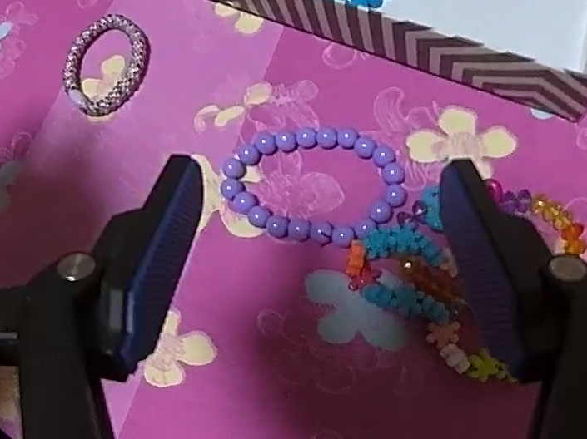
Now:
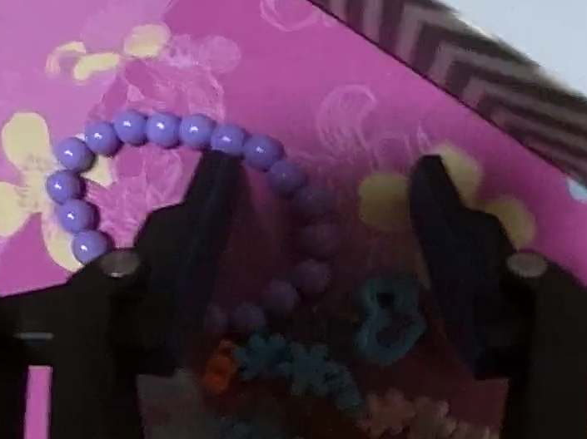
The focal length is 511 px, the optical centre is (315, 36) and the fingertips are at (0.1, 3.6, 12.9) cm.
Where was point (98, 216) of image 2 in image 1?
[257, 200]
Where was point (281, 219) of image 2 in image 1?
[368, 169]
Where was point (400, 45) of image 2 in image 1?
[408, 57]
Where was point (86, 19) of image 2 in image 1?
[213, 90]
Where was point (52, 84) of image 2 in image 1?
[203, 134]
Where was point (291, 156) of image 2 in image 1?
[364, 135]
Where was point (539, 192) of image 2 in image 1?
[515, 121]
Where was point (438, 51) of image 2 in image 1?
[430, 53]
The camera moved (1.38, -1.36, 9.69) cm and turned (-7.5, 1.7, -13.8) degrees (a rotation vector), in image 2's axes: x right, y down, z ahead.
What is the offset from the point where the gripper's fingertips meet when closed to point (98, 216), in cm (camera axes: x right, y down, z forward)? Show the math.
Match in image 1: (257, 200)
Lens distortion: too large to triangulate
Depth by eye ≈ 12.1 cm
Right of the camera ≈ -5.8 cm
Down from the camera ≈ 4.8 cm
Offset = (right, down, depth) - fingertips = (-5.8, 4.8, 12.1) - (0.1, 3.6, 12.9) = (-5.9, 1.2, -0.8) cm
Would the fingertips close on that exact spot? no
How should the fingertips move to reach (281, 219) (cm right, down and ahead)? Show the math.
Match in image 1: (368, 169)
Lens distortion: small
With the camera's turn undone = (368, 169) rotated by (7.5, -1.7, 13.8) degrees = (327, 107)
Disparity in y = 107 - 219 = -112 px
Pixels from centre = 107 - 36 = 71 px
Depth = (focal length × move down - pixels from centre × move ahead) / disparity = (511 × (-1.36) - 71 × 9.69) / (-112) = (-694.96 - 687.99) / (-112) = -1382.95 / (-112) = 12.3 cm
Right of the camera ≈ -0.9 cm
Down from the camera ≈ 4.6 cm
Offset = (right, down, depth) - fingertips = (-0.9, 4.6, 12.3) - (0.1, 3.6, 12.9) = (-1.0, 1.0, -0.6) cm
Would the fingertips close on that exact spot? yes
